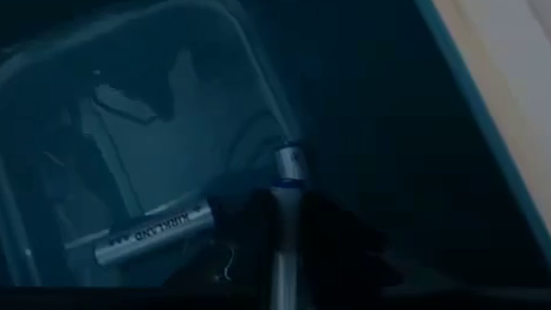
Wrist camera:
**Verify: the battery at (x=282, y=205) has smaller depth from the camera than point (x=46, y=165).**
yes

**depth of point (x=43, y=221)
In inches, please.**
5.3 inches

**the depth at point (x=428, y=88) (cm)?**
7.7 centimeters

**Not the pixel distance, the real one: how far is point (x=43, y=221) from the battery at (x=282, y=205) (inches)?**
3.7 inches

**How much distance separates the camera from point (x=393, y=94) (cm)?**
8.8 centimeters

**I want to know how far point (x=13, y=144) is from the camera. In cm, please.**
13.7 centimeters

